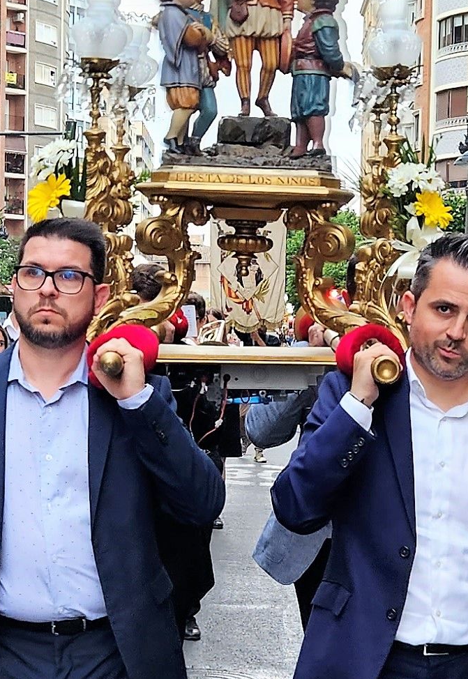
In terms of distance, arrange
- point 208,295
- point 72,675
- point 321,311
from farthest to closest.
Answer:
point 208,295 → point 321,311 → point 72,675

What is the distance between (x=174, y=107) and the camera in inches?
258

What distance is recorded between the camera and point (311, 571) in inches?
190

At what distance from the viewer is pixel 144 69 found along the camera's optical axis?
670 cm

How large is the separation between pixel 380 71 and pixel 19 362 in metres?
3.46

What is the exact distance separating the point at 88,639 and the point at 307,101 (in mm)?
3756

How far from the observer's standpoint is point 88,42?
6.30 metres

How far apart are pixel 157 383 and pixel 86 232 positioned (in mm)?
392

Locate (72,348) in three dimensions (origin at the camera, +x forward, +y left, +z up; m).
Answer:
(3.41, 0.37, -0.02)

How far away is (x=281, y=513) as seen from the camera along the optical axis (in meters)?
3.39

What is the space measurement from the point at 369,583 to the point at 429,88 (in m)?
60.1

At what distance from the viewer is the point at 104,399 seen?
11.0 ft

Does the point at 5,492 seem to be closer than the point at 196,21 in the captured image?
Yes

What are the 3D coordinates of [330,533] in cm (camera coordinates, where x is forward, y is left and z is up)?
(395, -26, -52)

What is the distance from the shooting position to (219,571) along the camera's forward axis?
11095 mm

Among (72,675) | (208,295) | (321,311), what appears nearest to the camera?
(72,675)

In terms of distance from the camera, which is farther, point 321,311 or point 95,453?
point 321,311

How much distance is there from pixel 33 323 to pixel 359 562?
3.00 ft

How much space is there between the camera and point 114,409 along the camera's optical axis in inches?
133

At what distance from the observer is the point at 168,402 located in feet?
11.0

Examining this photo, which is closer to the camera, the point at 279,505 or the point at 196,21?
the point at 279,505

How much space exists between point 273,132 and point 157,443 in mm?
3461

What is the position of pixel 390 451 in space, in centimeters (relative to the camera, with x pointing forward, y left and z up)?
(330, -35, -25)
